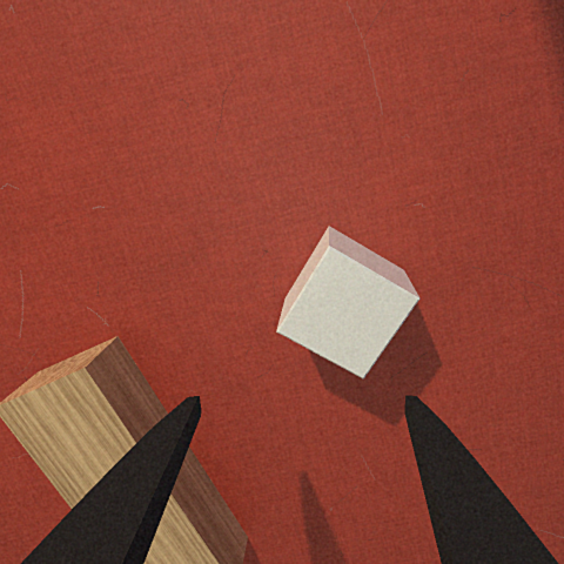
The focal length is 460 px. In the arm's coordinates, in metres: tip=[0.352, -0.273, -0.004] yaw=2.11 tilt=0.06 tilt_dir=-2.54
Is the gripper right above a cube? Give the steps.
Cube: at (347, 303)
Going straight down, the gripper lands at: (309, 326)
Offset right in the picture ≈ 0.015 m
Offset up in the picture ≈ 0.025 m
Picture right, in the arm's axes = (cos(yaw), sin(yaw)) = (cos(2.11), sin(2.11)) = (-0.513, 0.858)
Picture up, in the arm's axes = (-sin(yaw), cos(yaw)) = (-0.858, -0.513)
Move = offset right × picture right + offset up × picture up = 0.015 × (-0.513, 0.858) + 0.025 × (-0.858, -0.513) = (-0.029, 0.000) m
New position = tip + move = (0.352, -0.273) + (-0.029, 0.000) = (0.323, -0.273) m
Distance to move = √((-0.029)² + 0.000²) = 0.029 m
Lined up (within 0.02 m)? 0.029 ≥ 0.02, so no
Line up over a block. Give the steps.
Block: at (98, 429)
Going straight down, the gripper lands at: (309, 326)
Offset right in the picture ≈ -0.089 m
Offset up in the picture ≈ -0.033 m
Picture right, in the arm's axes = (cos(yaw), sin(yaw)) = (cos(2.11), sin(2.11)) = (-0.513, 0.858)
Picture up, in the arm's axes = (-sin(yaw), cos(yaw)) = (-0.858, -0.513)
Move = offset right × picture right + offset up × picture up = -0.089 × (-0.513, 0.858) + (-0.033) × (-0.858, -0.513) = (0.074, -0.059) m
New position = tip + move = (0.352, -0.273) + (0.074, -0.059) = (0.426, -0.332) m
Distance to move = √(0.074² + (-0.059)²) = 0.095 m
Lined up before moving (within 0.02 m)? 0.095 ≥ 0.02, so no
